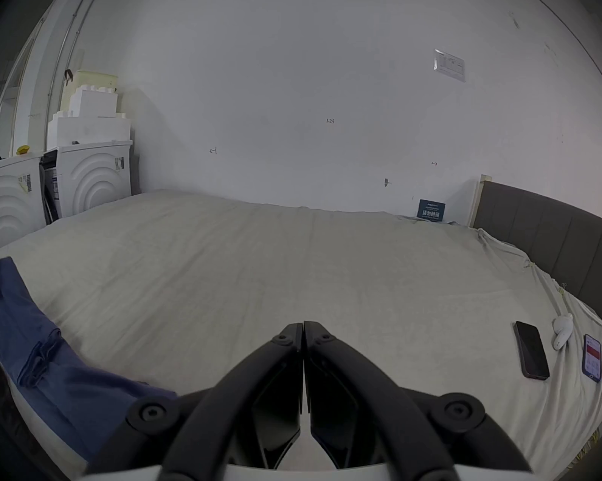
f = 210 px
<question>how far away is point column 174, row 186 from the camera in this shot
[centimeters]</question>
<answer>119.8 centimeters</answer>
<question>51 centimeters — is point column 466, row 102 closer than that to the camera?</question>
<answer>Nope</answer>
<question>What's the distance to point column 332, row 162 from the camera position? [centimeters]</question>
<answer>106.6 centimeters</answer>
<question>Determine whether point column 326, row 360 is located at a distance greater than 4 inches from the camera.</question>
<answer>Nope</answer>
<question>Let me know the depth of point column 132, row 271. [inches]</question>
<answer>15.1 inches</answer>
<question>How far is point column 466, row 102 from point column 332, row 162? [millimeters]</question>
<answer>917 millimeters</answer>
